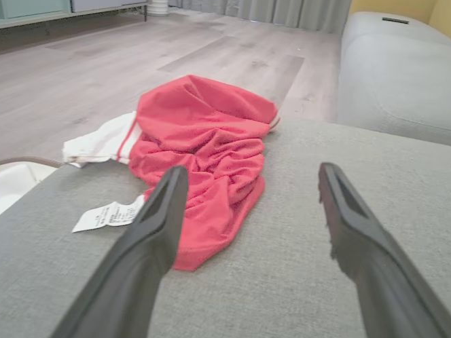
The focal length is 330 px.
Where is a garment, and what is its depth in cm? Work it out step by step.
Pixel: (204, 157)
Endpoints: (128, 162), (263, 186)
Span in the image = √((263 − 128)² + (186 − 162)²) = 137 px
True span ≈ 13.8 cm
Depth = focal length × true span ÷ span in the image = 330 × 13.8 ÷ 137 = 33.2 cm
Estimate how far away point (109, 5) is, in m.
2.448
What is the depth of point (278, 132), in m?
0.464
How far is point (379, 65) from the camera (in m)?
1.019
